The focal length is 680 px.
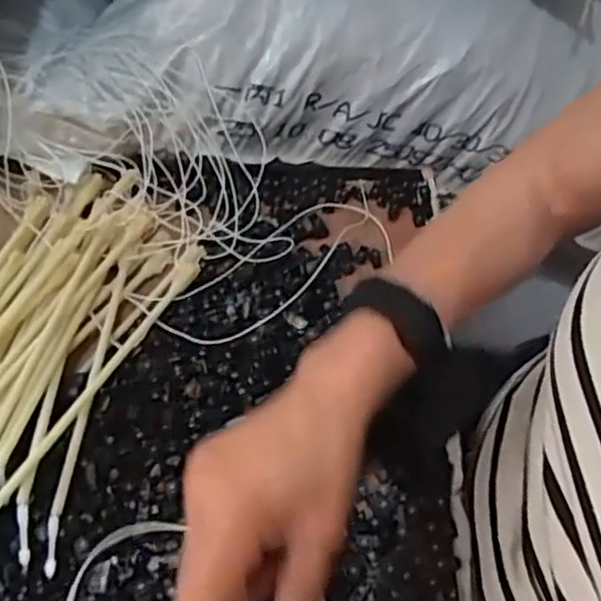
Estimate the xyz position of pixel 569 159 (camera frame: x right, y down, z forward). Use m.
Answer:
(0.147, -0.077, 0.361)

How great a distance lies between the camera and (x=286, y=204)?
1.775 feet

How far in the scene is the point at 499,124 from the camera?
620mm

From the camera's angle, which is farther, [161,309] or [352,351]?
[161,309]

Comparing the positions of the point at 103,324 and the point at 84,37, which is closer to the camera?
the point at 103,324

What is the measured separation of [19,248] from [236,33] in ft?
0.77

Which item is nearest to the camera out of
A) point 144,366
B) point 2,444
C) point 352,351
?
point 352,351

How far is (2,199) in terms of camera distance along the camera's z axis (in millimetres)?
528

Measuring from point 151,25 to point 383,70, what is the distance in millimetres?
195

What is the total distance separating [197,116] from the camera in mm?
539

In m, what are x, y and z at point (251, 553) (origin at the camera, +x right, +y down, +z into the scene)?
(-0.020, 0.104, 0.292)

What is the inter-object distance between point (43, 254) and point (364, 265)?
23.2 centimetres

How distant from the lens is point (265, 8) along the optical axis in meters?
0.54

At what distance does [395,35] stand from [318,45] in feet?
0.23

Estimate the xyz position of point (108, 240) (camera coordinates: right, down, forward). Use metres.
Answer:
(-0.141, -0.045, 0.502)

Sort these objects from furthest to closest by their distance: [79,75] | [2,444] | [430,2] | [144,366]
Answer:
[430,2] → [79,75] → [144,366] → [2,444]

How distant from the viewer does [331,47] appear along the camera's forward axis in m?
0.55

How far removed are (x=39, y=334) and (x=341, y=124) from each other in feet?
1.00

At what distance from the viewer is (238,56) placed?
1.761 ft

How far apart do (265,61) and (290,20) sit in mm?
41

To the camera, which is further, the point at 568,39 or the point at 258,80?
the point at 568,39

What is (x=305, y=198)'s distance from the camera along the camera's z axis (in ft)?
1.79

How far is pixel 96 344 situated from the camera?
1.553 feet
